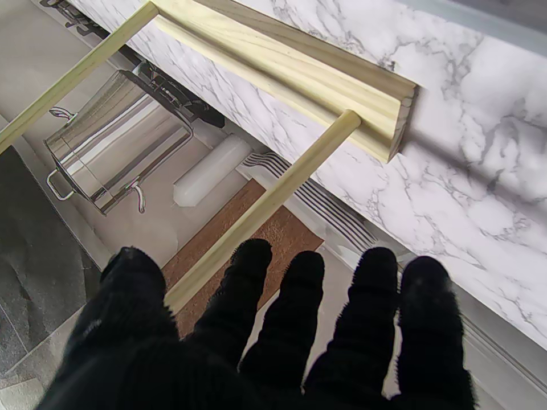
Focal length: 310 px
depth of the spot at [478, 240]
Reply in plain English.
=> 284mm.
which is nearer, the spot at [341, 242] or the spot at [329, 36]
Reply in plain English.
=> the spot at [329, 36]
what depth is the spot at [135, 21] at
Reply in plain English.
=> Its depth is about 340mm.
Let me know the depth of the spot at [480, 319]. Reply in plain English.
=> 432mm.
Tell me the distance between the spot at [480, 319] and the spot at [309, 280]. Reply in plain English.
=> approx 419mm
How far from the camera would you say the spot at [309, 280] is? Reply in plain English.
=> 133mm.
